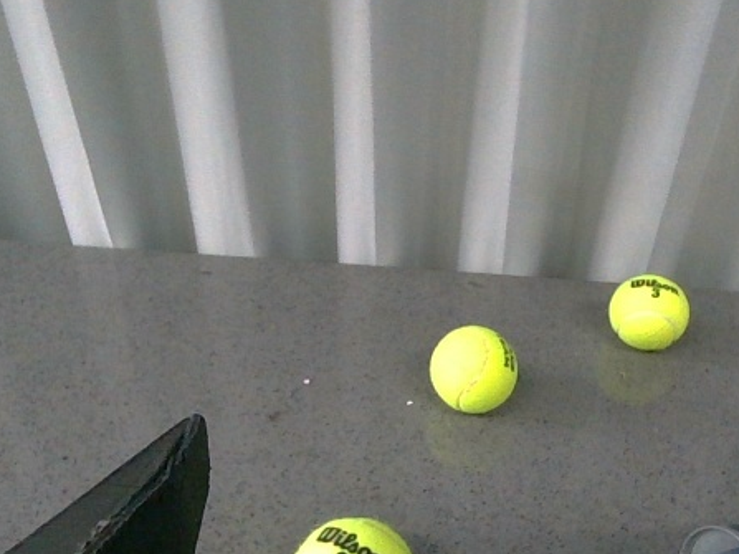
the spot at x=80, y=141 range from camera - 66.8cm
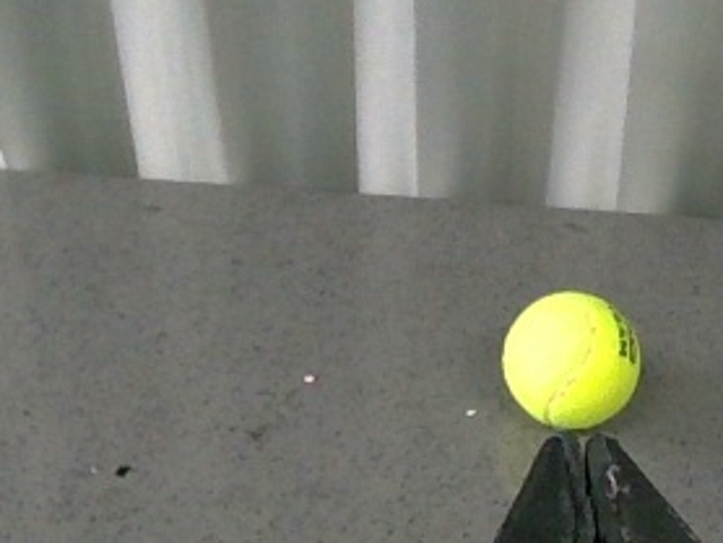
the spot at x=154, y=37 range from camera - 68.5cm
